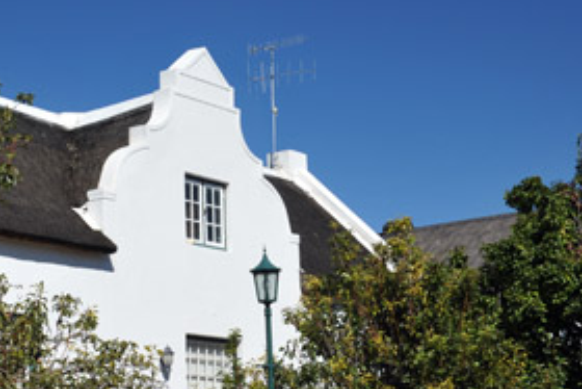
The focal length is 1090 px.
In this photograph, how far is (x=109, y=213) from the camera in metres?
19.8

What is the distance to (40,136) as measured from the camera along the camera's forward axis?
21.4 m

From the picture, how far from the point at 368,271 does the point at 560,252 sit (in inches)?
239

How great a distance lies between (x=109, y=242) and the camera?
64.0 feet

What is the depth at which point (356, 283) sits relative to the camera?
1429 cm

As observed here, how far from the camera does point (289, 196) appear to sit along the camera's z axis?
28.4 metres

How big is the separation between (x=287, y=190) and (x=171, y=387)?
9.93 m

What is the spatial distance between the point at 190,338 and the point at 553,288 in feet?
22.6

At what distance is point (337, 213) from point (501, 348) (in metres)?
14.7

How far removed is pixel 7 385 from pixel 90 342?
171 cm

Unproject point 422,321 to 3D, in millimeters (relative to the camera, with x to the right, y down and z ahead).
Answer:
(1670, 1616, 14033)

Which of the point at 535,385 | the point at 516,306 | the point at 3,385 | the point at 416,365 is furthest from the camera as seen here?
the point at 516,306

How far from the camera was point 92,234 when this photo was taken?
19.3 meters

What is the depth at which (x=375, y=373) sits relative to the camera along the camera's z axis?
1412 centimetres

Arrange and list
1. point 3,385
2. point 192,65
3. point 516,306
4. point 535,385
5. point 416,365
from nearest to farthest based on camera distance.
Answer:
1. point 3,385
2. point 416,365
3. point 535,385
4. point 516,306
5. point 192,65

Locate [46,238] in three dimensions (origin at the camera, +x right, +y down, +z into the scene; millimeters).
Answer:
(-4101, 725, 18115)

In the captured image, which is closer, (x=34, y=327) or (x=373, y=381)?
(x=34, y=327)

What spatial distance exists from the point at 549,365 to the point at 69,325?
37.4 feet

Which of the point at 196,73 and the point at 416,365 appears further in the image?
the point at 196,73

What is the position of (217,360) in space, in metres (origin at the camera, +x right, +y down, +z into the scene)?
(-1.47, 3.32, 21.65)

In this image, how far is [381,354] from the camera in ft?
45.7

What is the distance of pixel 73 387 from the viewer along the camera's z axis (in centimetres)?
882

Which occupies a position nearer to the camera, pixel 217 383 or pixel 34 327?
pixel 34 327
